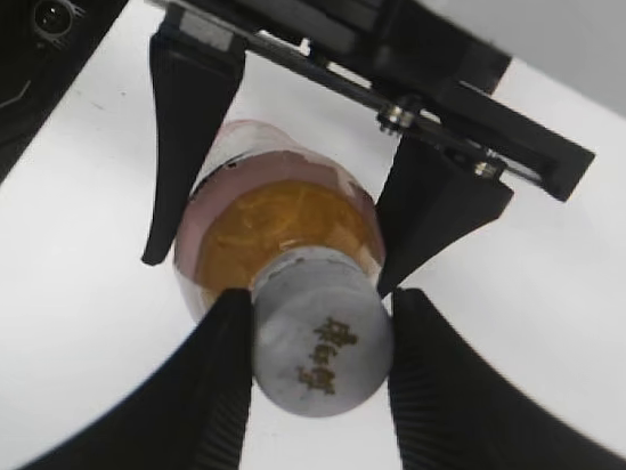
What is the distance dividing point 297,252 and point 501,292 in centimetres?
27.7

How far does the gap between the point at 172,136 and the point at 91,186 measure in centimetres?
18.1

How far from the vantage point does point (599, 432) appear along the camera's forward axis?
405 millimetres

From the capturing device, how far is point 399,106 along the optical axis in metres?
0.142

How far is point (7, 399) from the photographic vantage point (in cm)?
32.5

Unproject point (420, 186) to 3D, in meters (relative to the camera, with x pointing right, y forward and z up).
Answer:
(0.034, 0.178, 0.016)

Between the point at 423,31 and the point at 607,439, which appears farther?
the point at 607,439

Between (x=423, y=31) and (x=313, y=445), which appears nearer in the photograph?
(x=423, y=31)

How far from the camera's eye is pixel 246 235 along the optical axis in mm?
145

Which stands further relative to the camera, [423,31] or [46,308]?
[46,308]

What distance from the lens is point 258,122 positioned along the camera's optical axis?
0.993 feet

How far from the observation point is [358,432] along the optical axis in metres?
0.370

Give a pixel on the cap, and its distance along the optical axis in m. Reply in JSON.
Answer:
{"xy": [323, 350], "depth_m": 0.110}

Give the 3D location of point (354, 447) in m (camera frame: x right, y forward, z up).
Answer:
(0.027, 0.372, -0.139)

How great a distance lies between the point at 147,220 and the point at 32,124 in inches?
3.07

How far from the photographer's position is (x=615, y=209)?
0.369 m

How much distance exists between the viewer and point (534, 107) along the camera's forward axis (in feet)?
1.132

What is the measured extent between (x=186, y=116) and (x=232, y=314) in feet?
0.206
